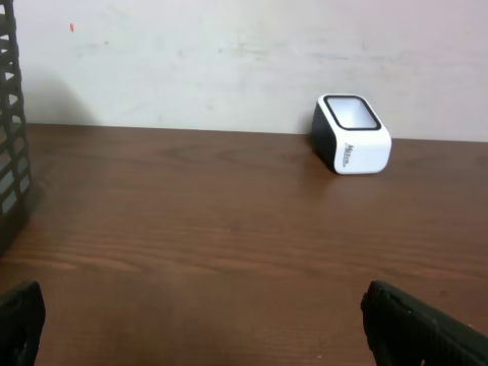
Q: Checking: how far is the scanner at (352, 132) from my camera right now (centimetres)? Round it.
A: In this image, the depth of the scanner at (352, 132) is roughly 46 cm.
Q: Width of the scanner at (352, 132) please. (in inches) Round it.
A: The scanner at (352, 132) is approximately 5 in in width.
